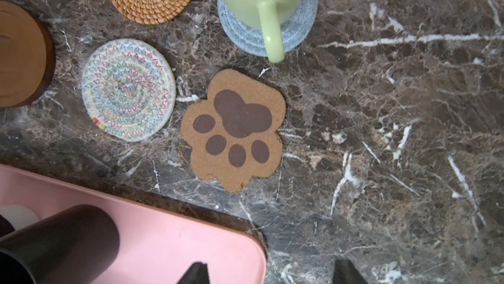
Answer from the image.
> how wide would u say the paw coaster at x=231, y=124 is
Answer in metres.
Approximately 0.116 m.
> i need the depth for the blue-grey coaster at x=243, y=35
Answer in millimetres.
270 mm from the camera.
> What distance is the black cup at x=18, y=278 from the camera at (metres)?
About 0.243 m.
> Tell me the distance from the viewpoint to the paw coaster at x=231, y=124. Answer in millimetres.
277 mm.
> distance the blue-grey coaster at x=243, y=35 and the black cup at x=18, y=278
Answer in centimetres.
That's roughly 32.1 cm.
